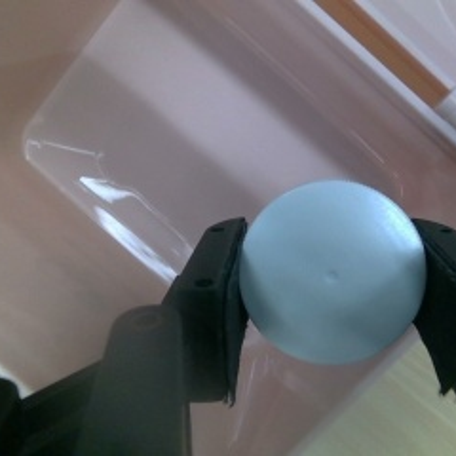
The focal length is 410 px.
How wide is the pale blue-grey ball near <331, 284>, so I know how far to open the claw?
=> Just about 39 millimetres.
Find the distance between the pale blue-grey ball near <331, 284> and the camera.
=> 84 millimetres from the camera.
